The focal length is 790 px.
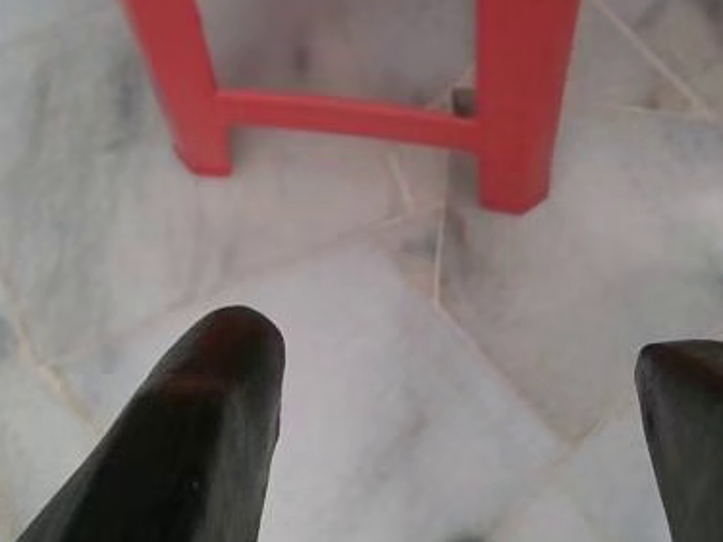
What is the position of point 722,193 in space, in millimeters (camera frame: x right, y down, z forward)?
(326, -69, 693)

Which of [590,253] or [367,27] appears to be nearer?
[590,253]

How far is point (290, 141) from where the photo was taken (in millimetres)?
735

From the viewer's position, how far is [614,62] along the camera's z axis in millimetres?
735

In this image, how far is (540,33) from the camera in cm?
47.1

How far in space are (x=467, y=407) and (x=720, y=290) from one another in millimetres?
246

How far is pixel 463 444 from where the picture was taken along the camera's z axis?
0.65m

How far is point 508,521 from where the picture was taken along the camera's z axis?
0.63 metres

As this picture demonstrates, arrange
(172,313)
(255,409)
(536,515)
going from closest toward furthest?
(255,409) < (536,515) < (172,313)

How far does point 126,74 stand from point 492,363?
44.1 cm

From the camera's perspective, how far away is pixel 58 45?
0.79m

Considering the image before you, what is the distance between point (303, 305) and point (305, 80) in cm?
22.1

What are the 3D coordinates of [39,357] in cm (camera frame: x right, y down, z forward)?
(-28.3, 7.7, 70.3)

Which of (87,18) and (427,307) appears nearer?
(427,307)

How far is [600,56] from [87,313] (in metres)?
0.53

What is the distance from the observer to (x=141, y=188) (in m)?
0.74

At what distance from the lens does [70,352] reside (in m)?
0.70

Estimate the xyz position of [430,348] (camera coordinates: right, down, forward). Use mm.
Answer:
(60, 67, 673)

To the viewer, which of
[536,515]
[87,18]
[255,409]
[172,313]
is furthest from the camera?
[87,18]

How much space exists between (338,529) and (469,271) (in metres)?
0.25

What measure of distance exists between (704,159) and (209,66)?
0.44 m

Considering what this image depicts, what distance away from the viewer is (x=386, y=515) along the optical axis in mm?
639

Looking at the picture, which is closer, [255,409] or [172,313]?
[255,409]
